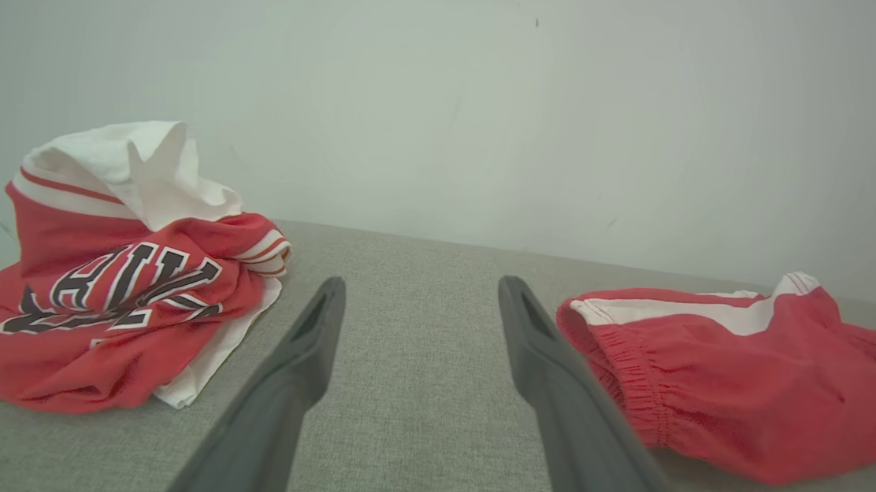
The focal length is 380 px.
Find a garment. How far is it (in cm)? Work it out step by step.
Pixel: (104, 325)
Edge pixels: (23, 405), (196, 164)
Span in the image = sqrt((196 - 23)^2 + (405 - 164)^2) = 297 px
Physical span ≈ 16.6 cm
Depth = focal length * physical span / span in the image = 380 * 16.6 / 297 = 21.2 cm
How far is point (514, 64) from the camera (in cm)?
49.2
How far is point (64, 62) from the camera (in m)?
0.516
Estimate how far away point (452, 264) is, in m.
0.379
